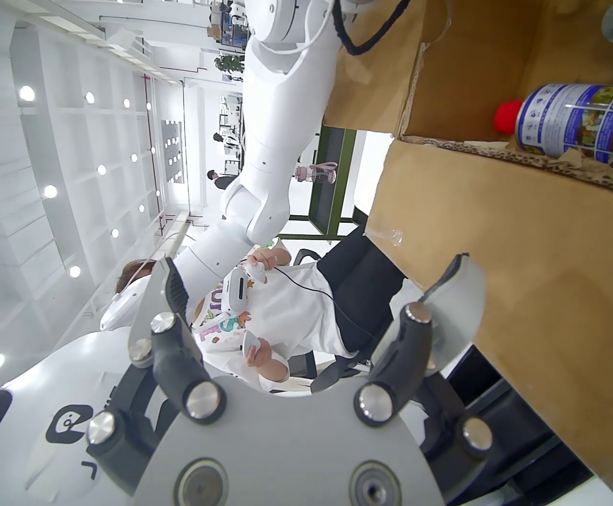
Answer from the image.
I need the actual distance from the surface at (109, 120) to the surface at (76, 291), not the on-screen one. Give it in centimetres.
378.3
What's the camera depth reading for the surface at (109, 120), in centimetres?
493.9
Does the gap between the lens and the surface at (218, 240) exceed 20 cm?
yes
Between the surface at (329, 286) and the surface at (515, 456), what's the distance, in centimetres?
64.1
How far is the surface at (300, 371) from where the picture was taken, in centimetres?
97.7
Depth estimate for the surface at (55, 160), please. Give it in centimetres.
375.2
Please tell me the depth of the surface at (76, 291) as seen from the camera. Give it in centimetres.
424.0
